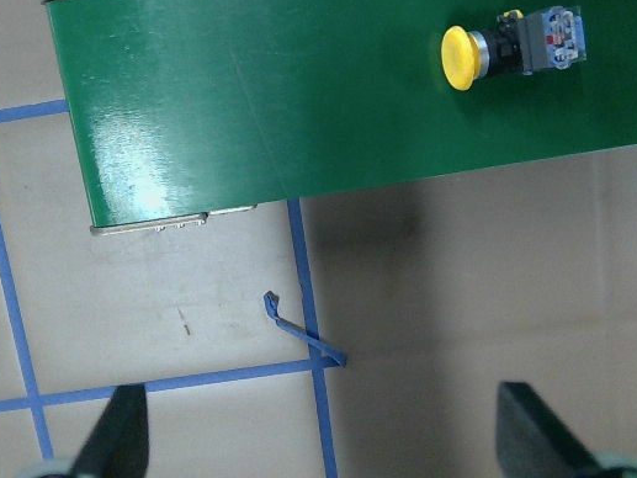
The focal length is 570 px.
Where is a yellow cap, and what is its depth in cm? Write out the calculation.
Position in the image: (458, 46)
Opposite edges: (460, 27), (460, 89)
Size in the image = 89 - 27 = 62 px
Real size ≈ 3.6 cm
Distance = focal length * real size / size in the image = 570 * 3.6 / 62 = 33.1 cm
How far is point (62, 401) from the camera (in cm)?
47.9
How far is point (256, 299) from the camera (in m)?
0.46
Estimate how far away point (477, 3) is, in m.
0.36
